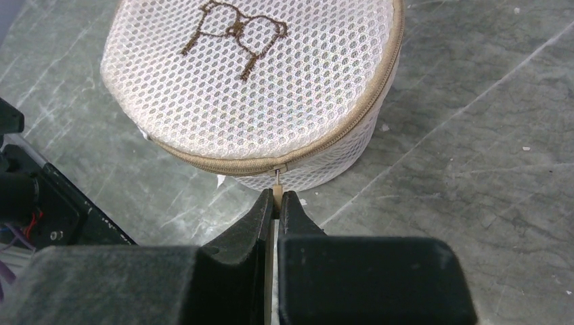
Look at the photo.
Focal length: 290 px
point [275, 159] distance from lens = 14.0 centimetres
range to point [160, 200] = 31.4 centimetres
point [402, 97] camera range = 24.3 centimetres
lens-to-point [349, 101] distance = 14.2 centimetres
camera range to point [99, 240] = 33.5 centimetres
